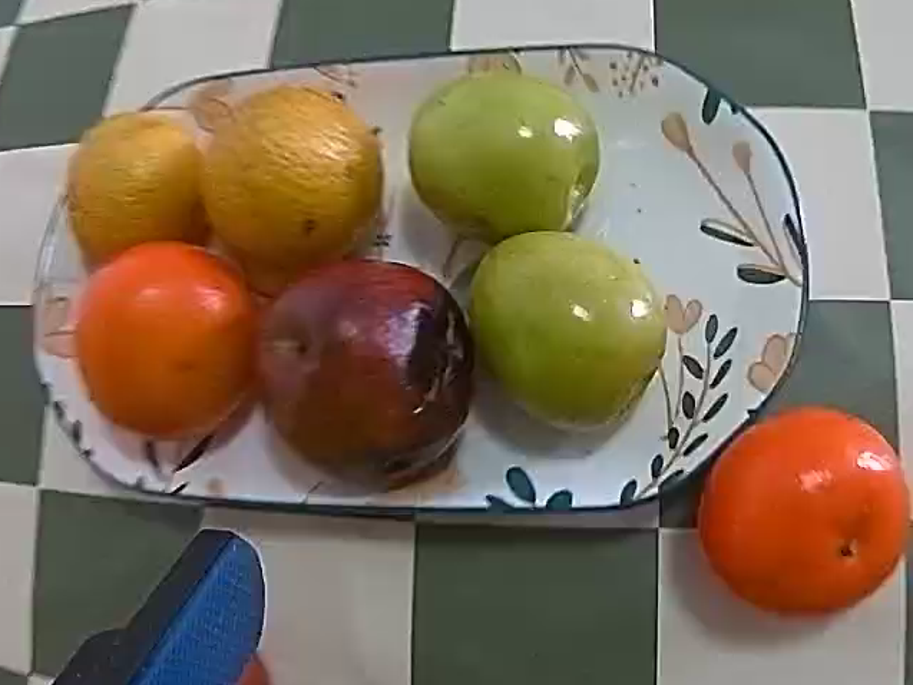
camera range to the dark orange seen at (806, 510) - 22.4 centimeters.
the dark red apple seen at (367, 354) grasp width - 6.2 centimeters.
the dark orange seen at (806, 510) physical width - 5.9 centimeters.
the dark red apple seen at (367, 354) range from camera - 23.0 centimeters.
